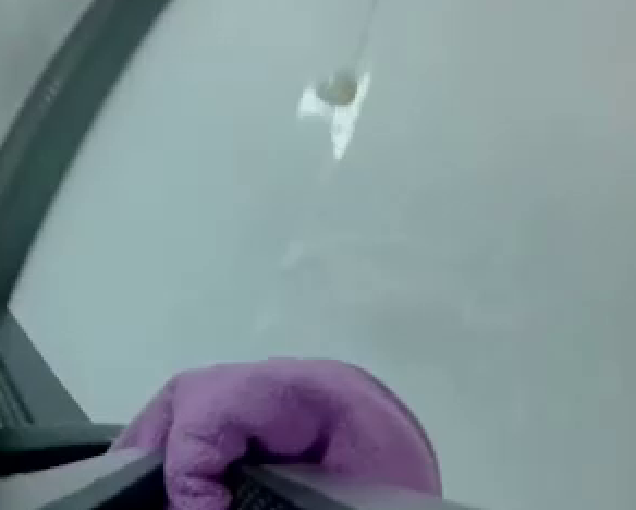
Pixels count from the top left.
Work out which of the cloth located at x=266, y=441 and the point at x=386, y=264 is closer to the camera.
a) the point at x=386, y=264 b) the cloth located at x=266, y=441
b) the cloth located at x=266, y=441
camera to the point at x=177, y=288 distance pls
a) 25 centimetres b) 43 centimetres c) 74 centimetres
a) 25 centimetres
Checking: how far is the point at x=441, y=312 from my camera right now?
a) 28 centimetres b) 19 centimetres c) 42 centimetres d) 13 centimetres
b) 19 centimetres
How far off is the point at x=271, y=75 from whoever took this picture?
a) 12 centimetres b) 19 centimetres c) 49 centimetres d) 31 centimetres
d) 31 centimetres
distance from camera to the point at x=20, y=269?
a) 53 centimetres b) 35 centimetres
b) 35 centimetres
